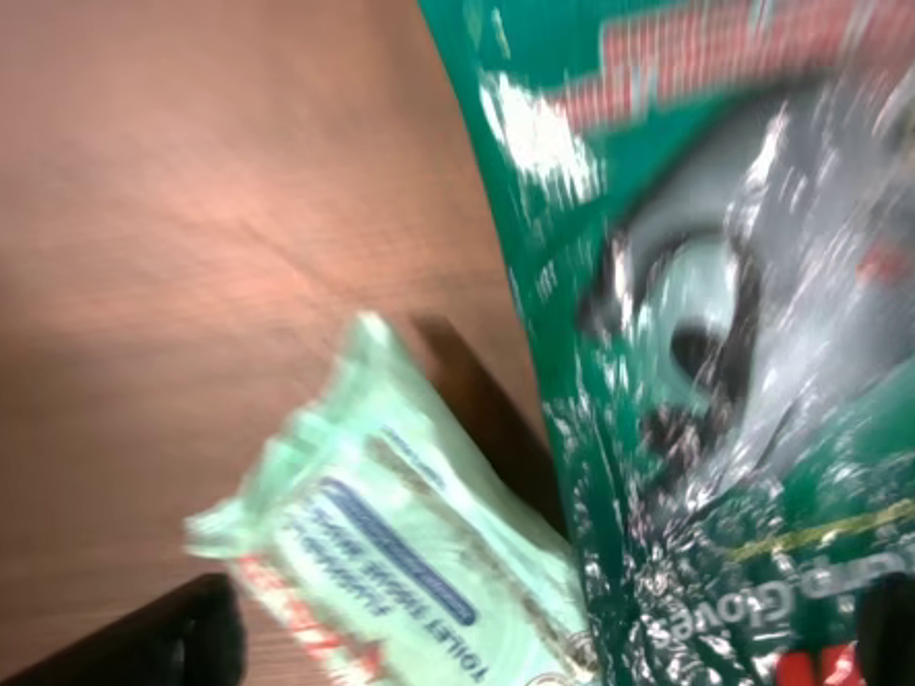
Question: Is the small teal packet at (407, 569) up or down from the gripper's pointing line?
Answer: Down.

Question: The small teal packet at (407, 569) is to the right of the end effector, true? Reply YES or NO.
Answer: NO.

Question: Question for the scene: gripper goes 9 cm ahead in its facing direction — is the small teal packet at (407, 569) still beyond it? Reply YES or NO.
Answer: NO.

